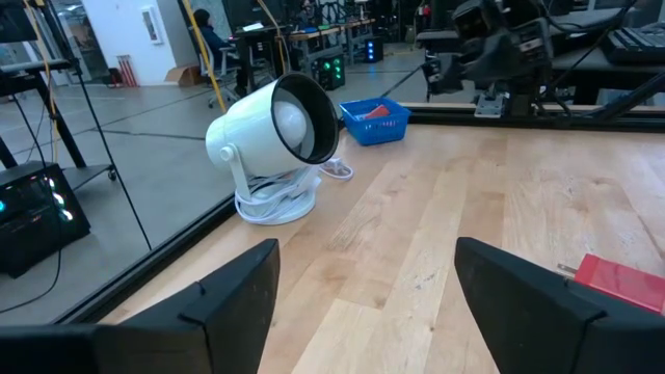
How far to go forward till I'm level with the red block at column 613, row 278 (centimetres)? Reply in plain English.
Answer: Close to 13.7 cm.
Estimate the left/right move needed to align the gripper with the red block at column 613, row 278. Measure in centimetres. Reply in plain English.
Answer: About 21.8 cm right.
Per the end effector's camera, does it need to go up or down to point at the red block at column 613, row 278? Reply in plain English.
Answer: It has to go down to point at the red block at column 613, row 278.
